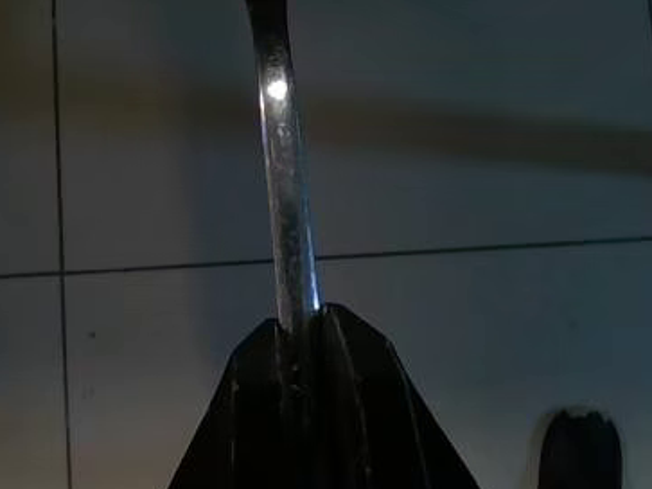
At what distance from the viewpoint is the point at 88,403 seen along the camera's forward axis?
629mm

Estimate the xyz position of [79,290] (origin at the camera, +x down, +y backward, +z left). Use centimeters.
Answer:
(4.1, -63.5, 22.0)

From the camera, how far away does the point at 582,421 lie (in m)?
0.67

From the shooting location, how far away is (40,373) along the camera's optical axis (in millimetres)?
623

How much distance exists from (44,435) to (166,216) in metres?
0.22

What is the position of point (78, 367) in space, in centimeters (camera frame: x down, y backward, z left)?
(10.9, -62.9, 21.9)

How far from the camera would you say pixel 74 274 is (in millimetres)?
637

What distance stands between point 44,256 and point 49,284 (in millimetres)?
27

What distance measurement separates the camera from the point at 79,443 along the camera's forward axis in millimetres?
625

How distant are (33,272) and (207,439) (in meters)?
0.60

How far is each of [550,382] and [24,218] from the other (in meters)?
0.50

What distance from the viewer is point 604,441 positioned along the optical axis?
668 mm

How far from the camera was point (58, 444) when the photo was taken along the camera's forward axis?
62.0cm

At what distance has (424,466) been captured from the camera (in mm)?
78

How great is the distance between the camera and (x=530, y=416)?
680mm

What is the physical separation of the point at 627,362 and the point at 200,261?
398 millimetres

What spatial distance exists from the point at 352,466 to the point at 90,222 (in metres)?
0.61

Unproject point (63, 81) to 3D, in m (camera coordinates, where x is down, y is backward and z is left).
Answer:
(-0.154, -0.668, 0.247)
